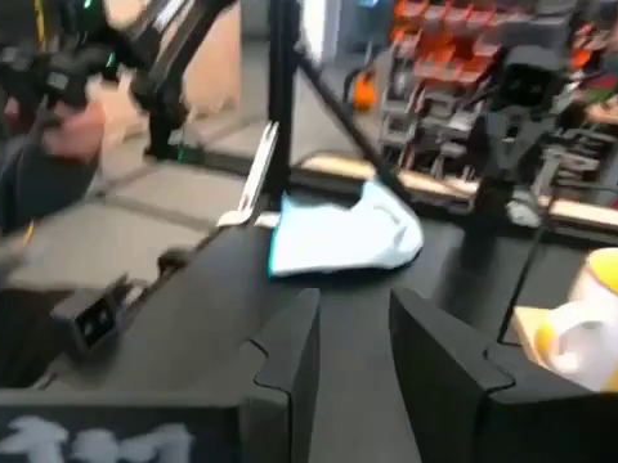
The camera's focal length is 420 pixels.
Input: Estimate the distance that separates point [77, 313] and point [286, 412]. In mm, please.
Output: 368 mm
Input: Point [286, 412] or point [77, 313]: which one is farther away from the camera?
Output: point [77, 313]
Input: Could you estimate how far point [160, 311] is from the camera, in mm?
Output: 440 mm
Input: Can you see whether point [131, 201] or point [601, 283] is farther from the camera?
Output: point [131, 201]
Input: Could you estimate how far point [538, 320] is from the camera, in mm?
Output: 395 mm
